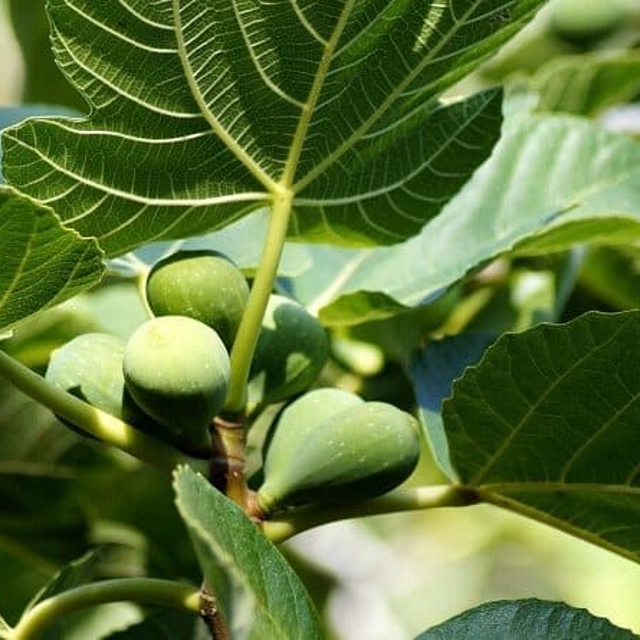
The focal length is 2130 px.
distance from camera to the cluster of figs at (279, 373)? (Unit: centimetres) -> 60 cm
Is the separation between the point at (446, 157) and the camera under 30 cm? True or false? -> False
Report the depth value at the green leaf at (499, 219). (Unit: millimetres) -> 715 mm
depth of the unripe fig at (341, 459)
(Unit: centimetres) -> 56 cm
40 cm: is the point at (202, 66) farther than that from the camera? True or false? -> True
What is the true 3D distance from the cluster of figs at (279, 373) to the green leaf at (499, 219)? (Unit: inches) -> 6 in
